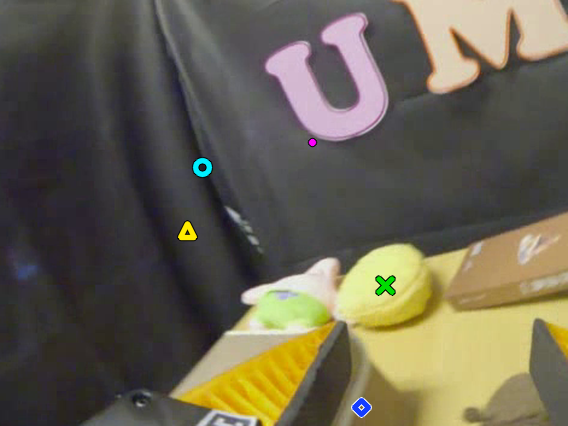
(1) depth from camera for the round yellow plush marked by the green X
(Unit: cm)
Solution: ~61.1cm.
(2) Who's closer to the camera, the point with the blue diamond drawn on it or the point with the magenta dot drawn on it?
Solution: The point with the blue diamond drawn on it.
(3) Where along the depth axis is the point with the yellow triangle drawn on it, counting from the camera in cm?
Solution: ~118.2cm.
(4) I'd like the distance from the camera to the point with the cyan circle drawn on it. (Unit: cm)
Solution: ~125.3cm.
